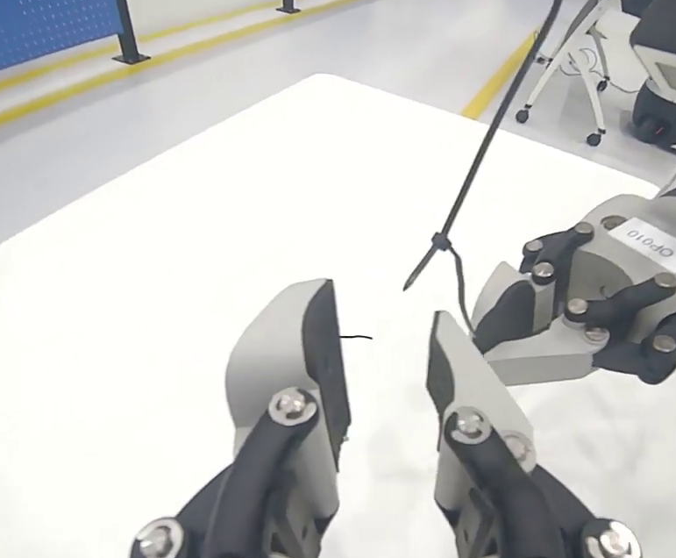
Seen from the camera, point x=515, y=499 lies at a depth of 6.8 centimetres.
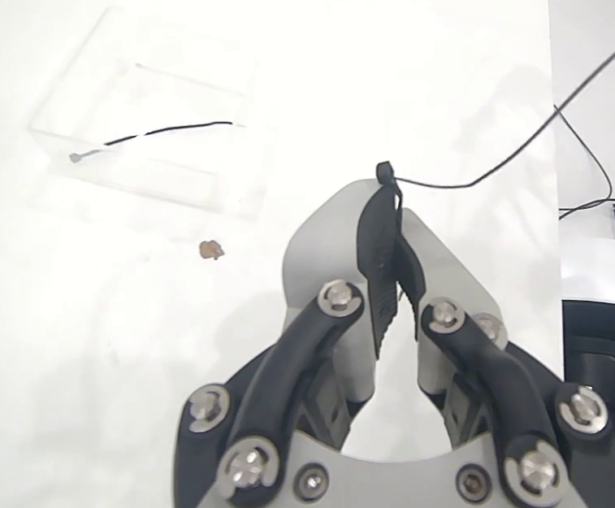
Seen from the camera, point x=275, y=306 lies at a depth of 23.9 centimetres.
